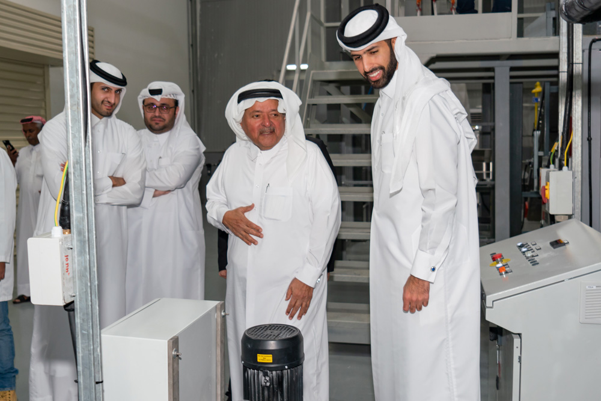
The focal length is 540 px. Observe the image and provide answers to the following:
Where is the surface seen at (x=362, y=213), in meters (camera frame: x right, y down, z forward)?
(1.05, 0.21, 9.09)

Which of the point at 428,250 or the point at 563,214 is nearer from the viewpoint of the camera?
the point at 428,250

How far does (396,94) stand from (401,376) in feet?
3.61

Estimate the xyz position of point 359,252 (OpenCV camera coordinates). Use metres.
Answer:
(0.86, 0.76, 7.82)

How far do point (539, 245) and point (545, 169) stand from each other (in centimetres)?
75

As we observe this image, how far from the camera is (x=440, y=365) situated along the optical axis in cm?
206

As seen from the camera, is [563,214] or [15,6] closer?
[563,214]

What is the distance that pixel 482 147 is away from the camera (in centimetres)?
1058

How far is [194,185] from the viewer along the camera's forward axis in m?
3.80

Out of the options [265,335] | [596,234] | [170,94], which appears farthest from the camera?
[170,94]

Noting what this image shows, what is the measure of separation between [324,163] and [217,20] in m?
10.4

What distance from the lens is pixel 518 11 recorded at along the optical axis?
4535mm

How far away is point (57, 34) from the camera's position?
714cm

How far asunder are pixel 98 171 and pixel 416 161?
186cm

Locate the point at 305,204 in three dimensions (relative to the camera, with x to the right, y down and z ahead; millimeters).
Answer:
(21, 16, 2461)

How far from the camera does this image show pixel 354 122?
7871mm

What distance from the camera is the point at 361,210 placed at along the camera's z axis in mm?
9086

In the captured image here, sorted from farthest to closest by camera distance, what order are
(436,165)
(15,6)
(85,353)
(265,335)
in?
(15,6), (436,165), (265,335), (85,353)

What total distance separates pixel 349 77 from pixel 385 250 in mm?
3389

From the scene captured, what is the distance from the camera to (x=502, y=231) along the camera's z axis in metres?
4.04

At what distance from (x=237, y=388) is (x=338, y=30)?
1.68 metres

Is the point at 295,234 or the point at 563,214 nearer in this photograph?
the point at 295,234

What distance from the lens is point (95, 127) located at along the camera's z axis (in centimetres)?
300
